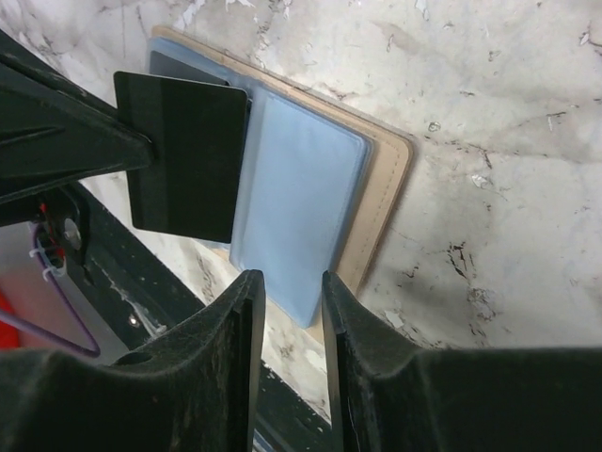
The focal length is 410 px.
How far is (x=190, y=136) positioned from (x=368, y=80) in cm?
8.2

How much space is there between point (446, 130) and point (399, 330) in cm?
8.2

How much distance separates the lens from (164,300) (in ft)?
0.991

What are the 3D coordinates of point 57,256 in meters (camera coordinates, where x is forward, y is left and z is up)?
(0.435, 0.259, -0.033)

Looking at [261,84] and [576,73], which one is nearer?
[576,73]

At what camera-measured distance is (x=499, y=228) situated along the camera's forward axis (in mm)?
130

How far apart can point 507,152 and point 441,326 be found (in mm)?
68

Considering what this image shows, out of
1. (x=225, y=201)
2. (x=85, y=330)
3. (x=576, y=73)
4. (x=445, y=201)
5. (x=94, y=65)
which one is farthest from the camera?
(x=85, y=330)

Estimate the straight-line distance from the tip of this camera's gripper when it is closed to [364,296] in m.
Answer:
0.041

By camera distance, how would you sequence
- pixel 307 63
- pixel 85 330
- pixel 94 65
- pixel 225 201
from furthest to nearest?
pixel 85 330 > pixel 94 65 > pixel 225 201 > pixel 307 63

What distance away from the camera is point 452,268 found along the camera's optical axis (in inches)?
5.68

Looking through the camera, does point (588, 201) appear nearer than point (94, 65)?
Yes

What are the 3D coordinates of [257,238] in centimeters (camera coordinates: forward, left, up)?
(19.9, 2.1, -0.6)

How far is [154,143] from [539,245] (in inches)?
6.17

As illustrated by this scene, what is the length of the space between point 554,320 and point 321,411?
13.1 cm

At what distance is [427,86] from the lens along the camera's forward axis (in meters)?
0.134

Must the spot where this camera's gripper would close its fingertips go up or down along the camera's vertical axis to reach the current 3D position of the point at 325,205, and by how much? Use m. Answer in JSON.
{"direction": "up", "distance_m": 0.028}

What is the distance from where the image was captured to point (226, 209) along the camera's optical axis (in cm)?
20.2

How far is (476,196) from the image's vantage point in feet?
0.434

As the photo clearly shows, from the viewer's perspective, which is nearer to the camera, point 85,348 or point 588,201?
point 588,201

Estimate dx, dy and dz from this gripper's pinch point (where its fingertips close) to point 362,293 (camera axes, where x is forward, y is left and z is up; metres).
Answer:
(0.026, -0.030, -0.009)

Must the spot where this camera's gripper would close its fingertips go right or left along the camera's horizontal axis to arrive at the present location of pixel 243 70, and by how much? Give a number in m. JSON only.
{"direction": "left", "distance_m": 0.023}

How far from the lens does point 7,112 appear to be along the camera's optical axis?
15.8cm

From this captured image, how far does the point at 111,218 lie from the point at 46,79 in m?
0.176

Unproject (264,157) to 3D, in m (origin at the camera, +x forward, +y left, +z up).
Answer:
(0.180, 0.016, 0.030)

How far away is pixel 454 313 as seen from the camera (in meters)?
0.148

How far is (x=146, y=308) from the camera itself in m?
0.324
